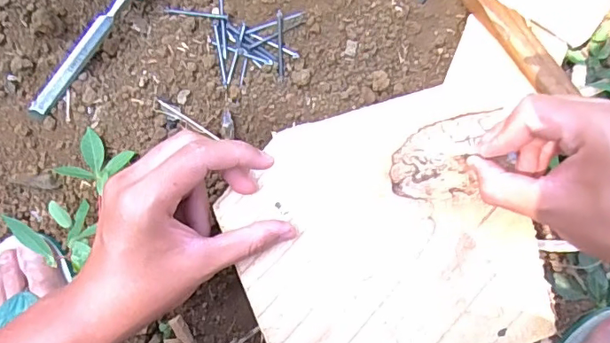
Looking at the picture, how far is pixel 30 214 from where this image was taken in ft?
1.466

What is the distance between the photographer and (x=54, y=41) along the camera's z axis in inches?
15.21

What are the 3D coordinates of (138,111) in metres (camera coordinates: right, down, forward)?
(-0.127, -0.046, 0.389)

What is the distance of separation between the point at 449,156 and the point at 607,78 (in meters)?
0.207

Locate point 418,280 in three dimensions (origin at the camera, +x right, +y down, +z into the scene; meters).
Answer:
(0.079, 0.076, 0.358)

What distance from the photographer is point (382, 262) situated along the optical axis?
35.2cm

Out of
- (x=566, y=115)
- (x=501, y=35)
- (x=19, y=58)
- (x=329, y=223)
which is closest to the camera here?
(x=566, y=115)

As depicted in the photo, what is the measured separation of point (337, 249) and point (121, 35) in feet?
0.791

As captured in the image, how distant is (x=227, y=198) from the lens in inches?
13.07

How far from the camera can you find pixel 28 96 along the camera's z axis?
0.392m

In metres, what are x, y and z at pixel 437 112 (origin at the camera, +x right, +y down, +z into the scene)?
(0.091, -0.041, 0.353)

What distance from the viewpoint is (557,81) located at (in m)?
0.405

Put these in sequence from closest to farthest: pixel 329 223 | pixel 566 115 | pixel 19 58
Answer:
pixel 566 115, pixel 329 223, pixel 19 58

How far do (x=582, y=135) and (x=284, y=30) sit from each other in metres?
0.222

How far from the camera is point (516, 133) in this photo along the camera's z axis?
293 millimetres

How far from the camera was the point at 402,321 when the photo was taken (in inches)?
14.10

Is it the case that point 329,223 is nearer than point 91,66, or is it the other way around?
point 329,223

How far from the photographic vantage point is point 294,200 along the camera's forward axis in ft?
1.119

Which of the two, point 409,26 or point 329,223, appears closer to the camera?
point 329,223

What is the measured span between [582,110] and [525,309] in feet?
0.554

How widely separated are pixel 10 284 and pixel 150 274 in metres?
0.217

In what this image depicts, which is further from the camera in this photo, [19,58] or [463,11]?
[463,11]

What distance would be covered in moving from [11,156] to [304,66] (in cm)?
25.0
